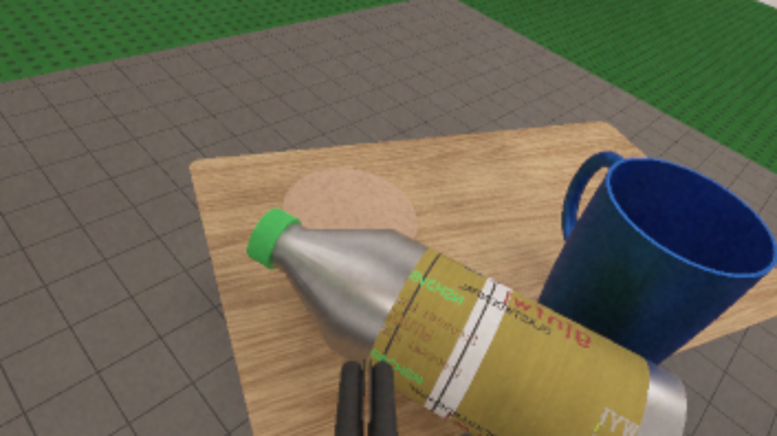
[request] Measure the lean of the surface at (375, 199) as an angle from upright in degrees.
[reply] approx. 90 deg
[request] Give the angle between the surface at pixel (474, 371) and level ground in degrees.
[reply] approx. 51 deg
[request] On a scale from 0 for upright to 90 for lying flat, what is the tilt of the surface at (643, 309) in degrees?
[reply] approx. 2 deg
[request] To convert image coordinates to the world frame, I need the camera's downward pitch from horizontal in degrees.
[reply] approx. 43 deg
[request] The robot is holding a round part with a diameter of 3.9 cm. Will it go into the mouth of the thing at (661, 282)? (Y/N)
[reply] Y
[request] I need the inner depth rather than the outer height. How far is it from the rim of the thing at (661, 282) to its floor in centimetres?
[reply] approx. 9.7 cm
